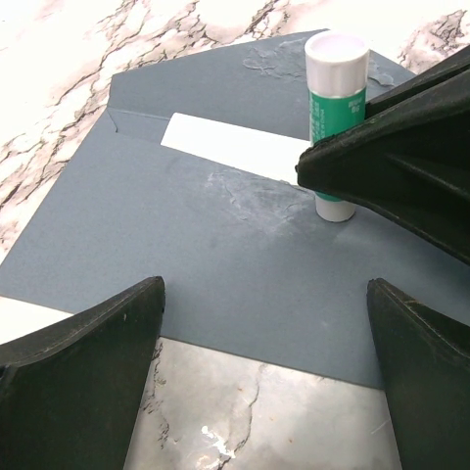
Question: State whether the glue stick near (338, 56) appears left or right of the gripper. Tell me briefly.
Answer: Relative to the gripper, the glue stick near (338, 56) is on the right.

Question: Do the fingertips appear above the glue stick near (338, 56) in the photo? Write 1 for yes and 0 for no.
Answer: 0.

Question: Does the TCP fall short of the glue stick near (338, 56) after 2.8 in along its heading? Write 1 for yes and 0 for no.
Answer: 0

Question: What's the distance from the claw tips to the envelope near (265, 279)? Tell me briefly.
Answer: Straight-line range from the fingertips to the envelope near (265, 279): 8 mm.

